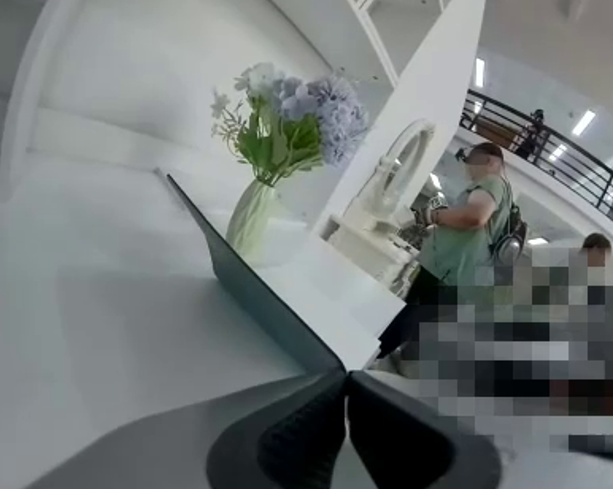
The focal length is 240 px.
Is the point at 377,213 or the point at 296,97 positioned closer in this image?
the point at 296,97

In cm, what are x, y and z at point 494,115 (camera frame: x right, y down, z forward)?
(336.8, -247.0, 331.0)

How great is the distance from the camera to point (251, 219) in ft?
1.20

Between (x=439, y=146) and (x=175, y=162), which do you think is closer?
(x=175, y=162)

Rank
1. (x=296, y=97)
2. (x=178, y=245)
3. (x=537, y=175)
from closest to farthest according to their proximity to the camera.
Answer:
(x=296, y=97) → (x=178, y=245) → (x=537, y=175)

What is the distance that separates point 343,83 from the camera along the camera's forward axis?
10.60 inches

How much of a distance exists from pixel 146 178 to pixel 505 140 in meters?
5.02

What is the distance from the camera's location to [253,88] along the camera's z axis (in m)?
0.28

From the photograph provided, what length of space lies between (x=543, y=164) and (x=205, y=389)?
5232 mm

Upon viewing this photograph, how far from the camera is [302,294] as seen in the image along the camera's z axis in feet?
1.28

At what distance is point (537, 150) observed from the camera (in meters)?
2.91

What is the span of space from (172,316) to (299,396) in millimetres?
201

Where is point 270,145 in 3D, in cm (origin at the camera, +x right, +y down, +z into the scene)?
(-5.0, -13.3, 31.3)

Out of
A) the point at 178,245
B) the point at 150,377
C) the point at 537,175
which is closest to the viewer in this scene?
the point at 150,377

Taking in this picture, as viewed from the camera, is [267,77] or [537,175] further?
[537,175]

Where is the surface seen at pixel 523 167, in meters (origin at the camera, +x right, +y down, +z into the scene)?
(3.500, -1.333, 2.904)

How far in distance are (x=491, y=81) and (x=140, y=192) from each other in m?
5.99

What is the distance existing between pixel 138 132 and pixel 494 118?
5171 mm

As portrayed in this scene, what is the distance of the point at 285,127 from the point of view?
0.935ft

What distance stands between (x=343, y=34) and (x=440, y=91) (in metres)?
1.33

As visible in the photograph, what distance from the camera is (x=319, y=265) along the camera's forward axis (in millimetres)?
544

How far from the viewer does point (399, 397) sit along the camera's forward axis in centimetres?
7.1

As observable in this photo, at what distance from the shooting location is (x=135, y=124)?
0.46m
